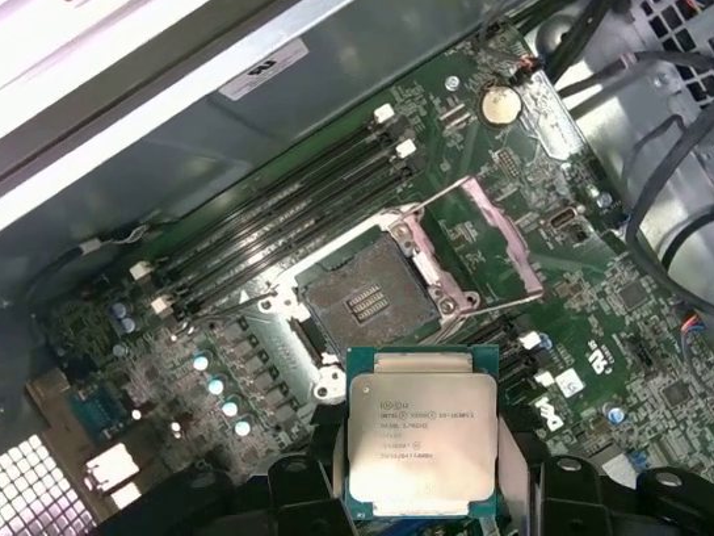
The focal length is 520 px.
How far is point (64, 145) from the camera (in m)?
0.128
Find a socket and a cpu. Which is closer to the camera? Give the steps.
Socket: at (364, 297), depth ≈ 27.7 cm
Cpu: at (420, 432), depth ≈ 14.5 cm
Depths: 14.5 < 27.7
Answer: cpu
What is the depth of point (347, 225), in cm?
27.8
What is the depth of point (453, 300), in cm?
27.0
